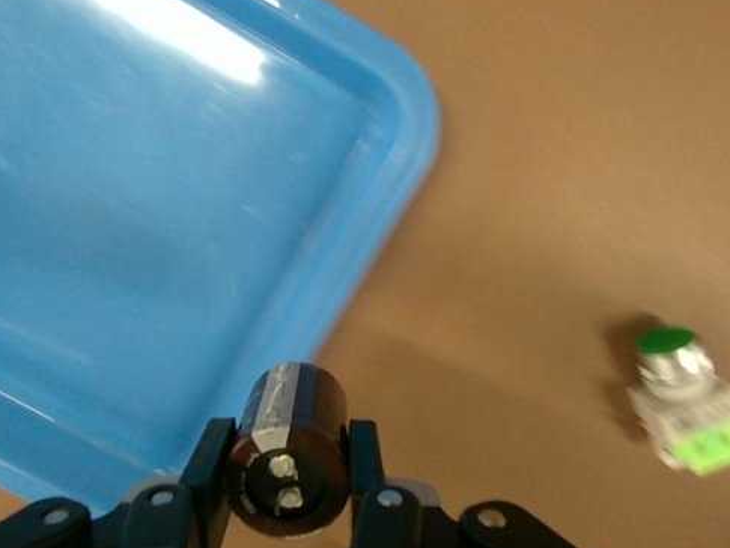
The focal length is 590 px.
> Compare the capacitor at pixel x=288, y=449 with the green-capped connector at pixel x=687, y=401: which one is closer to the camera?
capacitor
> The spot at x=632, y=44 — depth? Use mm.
263
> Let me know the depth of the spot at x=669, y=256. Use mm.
287
